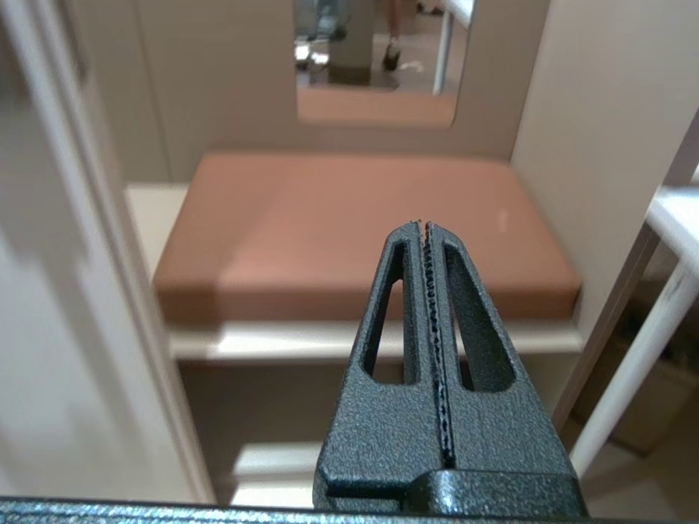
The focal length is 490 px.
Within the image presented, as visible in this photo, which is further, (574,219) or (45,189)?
(574,219)

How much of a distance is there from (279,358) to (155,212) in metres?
0.492

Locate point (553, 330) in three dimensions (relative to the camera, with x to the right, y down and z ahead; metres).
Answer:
(0.357, 0.120, 0.834)

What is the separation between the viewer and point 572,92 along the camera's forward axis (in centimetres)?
84.9

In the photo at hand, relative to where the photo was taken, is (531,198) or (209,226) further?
(531,198)

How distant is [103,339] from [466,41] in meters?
0.875

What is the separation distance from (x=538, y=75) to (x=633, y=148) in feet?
1.253

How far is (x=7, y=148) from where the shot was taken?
1.478ft

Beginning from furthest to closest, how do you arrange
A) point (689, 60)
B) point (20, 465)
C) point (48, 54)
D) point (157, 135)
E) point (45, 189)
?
point (157, 135) > point (20, 465) > point (689, 60) > point (45, 189) > point (48, 54)

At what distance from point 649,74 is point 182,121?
879 millimetres

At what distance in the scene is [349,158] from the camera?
108.2 cm

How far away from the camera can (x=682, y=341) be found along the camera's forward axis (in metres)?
0.987

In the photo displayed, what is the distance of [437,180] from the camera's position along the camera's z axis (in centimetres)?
103.1

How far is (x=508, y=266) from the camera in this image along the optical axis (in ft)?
2.703

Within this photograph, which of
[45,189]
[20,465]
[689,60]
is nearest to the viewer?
[45,189]

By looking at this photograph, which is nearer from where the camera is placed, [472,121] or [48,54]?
[48,54]

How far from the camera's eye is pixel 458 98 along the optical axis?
3.496 ft

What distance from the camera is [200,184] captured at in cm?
97.3

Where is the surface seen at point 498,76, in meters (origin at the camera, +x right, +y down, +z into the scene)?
(0.319, -0.398, 1.031)

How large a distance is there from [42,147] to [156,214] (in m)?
0.635

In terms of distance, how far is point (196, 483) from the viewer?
32.87 inches

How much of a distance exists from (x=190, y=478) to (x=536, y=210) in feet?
2.635

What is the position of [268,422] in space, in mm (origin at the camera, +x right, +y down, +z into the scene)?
(-179, 357, 1091)
